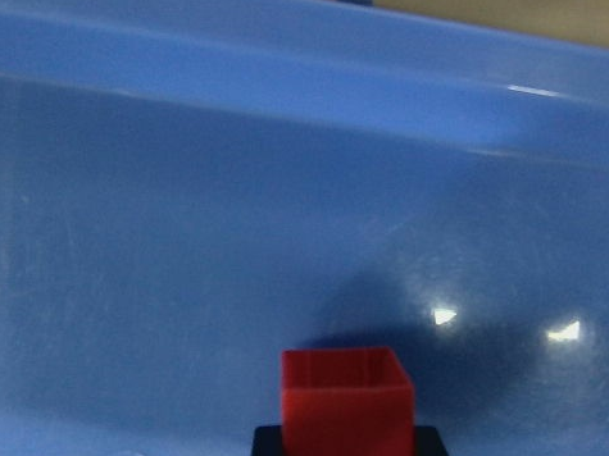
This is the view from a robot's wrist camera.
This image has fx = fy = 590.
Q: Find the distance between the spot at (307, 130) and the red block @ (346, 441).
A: 83 mm.
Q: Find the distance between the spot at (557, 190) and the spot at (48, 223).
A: 146 mm.
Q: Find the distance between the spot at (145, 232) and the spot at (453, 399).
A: 104 mm.
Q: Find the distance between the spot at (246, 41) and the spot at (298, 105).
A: 31 mm.
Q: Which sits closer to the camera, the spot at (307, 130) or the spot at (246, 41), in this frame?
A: The spot at (246, 41).
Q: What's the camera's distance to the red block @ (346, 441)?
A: 139 mm.
